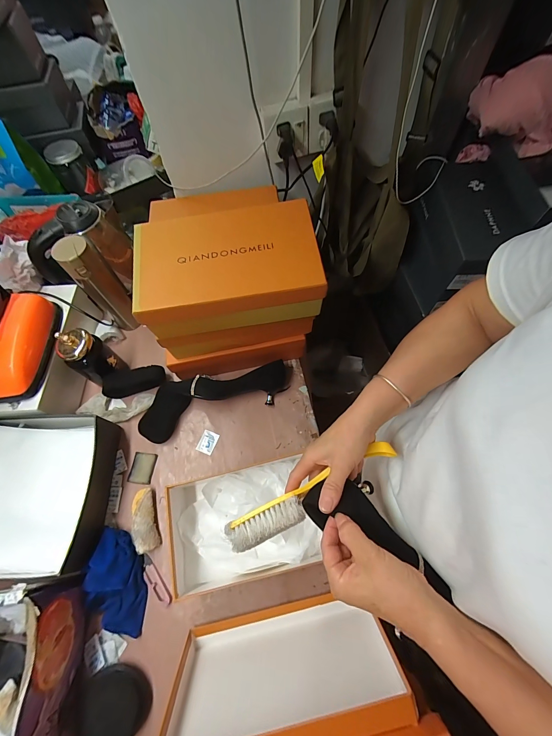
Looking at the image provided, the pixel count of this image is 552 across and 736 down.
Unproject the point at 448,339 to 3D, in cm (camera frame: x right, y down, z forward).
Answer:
(20.7, -3.4, 36.3)

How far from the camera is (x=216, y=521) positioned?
546 mm

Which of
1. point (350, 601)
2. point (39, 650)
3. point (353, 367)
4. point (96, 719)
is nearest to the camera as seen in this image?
point (350, 601)

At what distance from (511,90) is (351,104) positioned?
11.88 inches

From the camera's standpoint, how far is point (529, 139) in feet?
1.979

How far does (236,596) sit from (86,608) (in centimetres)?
24.6

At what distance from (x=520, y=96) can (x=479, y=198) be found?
169 mm

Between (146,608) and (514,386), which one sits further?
(146,608)

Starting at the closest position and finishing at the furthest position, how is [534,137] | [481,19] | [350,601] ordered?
[350,601] → [481,19] → [534,137]

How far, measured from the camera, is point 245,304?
1.515ft

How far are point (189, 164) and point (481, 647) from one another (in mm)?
816

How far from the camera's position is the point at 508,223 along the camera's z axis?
2.188ft

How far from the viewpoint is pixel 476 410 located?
25.1cm

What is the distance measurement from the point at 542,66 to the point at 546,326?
68.6cm

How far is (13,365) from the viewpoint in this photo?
537mm

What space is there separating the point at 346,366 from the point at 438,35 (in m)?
0.945

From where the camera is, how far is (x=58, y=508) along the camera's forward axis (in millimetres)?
540

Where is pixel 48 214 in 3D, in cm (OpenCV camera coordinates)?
(-52.9, -35.7, 70.0)

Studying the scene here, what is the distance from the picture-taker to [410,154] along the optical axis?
651mm

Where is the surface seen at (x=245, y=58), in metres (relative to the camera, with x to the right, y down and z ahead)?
(-0.046, -0.471, 0.459)

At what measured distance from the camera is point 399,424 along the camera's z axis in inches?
17.42

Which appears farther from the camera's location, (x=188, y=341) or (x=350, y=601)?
(x=188, y=341)
